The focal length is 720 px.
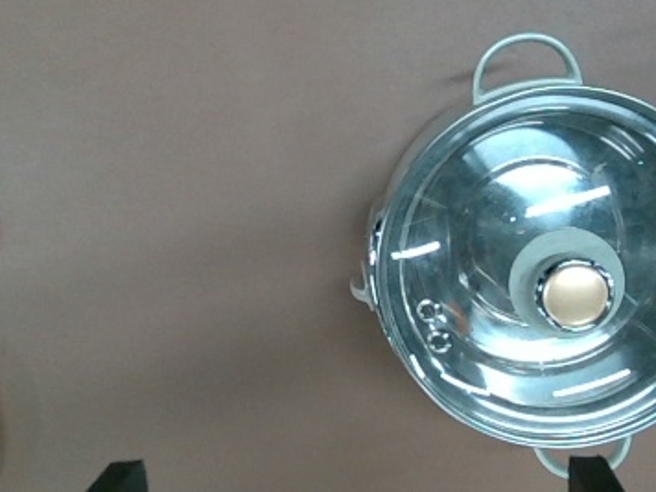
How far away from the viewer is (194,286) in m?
0.631

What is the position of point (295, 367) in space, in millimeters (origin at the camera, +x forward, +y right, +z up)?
(631, -27, -105)

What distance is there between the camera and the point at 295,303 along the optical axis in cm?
62.0

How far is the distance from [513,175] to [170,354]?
1.094 feet

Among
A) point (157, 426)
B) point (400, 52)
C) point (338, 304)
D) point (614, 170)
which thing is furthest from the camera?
point (157, 426)

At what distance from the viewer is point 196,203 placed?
616 mm

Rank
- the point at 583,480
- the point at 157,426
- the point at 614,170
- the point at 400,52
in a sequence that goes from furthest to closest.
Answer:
1. the point at 157,426
2. the point at 400,52
3. the point at 614,170
4. the point at 583,480

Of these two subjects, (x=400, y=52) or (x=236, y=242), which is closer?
(x=400, y=52)

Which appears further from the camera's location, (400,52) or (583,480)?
(400,52)

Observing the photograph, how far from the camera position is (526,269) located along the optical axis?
420 millimetres

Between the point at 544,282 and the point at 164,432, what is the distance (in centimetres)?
39.8

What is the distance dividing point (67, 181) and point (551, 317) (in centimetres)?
42.7

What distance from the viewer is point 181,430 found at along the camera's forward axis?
0.658 metres

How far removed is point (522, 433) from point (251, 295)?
260mm

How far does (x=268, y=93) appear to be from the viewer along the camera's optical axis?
0.589 metres

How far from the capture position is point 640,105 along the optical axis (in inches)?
16.80

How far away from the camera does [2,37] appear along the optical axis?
2.013 feet

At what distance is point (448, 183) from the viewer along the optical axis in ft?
1.767

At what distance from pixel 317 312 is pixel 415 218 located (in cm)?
16.9

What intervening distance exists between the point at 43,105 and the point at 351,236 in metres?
0.281

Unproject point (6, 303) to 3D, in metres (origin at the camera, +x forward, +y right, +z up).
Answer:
(0.660, -0.280, -0.049)

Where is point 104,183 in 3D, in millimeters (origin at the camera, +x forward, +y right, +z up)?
(625, -188, 54)
